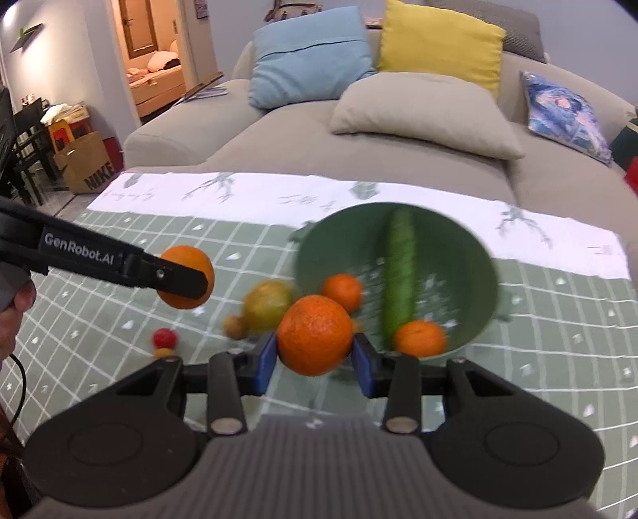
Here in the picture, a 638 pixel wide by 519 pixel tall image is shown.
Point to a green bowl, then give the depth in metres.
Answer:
[451,239], 0.316 metres

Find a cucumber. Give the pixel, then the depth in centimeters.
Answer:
[398, 271], 29.1 centimeters

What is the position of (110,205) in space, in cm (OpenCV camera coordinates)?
(-48.5, -15.2, 57.7)

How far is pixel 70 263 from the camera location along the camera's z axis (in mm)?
91

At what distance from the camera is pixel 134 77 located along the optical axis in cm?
303.0

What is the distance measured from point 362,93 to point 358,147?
0.18 meters

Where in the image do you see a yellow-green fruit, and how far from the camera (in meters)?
(268,303), 0.276 meters

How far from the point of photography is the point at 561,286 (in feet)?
1.06

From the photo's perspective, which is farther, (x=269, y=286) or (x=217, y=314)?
(x=217, y=314)

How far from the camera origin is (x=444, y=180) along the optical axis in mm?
523

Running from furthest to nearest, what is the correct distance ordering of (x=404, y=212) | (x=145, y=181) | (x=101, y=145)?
(x=101, y=145)
(x=145, y=181)
(x=404, y=212)

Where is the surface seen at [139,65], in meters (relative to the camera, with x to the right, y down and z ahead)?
(-2.850, -3.308, 3.372)

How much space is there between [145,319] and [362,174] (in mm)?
446

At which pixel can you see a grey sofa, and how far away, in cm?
(302, 147), 64.4 cm

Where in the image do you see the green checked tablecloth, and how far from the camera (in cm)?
[100, 319], 34.6 cm

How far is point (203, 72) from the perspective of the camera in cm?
231.7

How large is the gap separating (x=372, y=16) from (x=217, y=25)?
0.81 m

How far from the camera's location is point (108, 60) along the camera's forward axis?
137.4 cm

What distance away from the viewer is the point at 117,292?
38.0 centimetres

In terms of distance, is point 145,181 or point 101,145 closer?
point 145,181

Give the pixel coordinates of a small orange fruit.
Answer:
(163, 352)

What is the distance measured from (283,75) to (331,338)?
1012 millimetres

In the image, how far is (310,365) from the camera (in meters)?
0.14
